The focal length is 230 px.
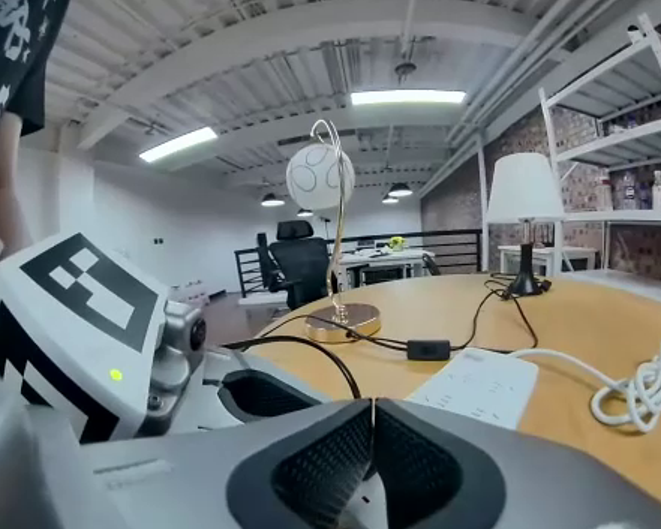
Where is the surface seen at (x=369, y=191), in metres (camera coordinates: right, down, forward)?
(0.760, -1.522, 4.539)

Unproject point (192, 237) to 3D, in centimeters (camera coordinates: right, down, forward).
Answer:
(-250.4, -51.9, 397.0)

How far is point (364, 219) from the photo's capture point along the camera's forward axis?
4.551 metres

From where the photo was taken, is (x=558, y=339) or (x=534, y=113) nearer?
(x=558, y=339)

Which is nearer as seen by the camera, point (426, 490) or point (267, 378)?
point (426, 490)

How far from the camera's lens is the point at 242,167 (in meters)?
4.453

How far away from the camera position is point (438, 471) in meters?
0.048

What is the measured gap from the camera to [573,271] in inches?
37.36

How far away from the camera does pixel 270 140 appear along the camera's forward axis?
10.190 feet

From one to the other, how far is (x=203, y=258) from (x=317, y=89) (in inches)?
132.57

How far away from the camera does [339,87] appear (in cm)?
235.4

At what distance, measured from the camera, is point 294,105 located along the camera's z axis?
2689 mm

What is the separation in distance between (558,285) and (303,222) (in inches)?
69.48

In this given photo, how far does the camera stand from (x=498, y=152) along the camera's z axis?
7.488ft

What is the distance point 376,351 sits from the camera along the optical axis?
12.04 inches

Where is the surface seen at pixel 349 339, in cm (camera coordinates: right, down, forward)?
(2.9, 12.1, 35.1)

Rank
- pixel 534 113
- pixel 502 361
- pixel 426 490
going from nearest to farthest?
pixel 426 490
pixel 502 361
pixel 534 113

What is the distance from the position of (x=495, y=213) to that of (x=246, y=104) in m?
3.135

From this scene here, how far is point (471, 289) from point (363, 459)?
1.960 ft

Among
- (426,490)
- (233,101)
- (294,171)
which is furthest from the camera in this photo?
(233,101)

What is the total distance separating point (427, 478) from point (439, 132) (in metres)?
4.080

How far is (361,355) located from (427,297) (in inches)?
12.59
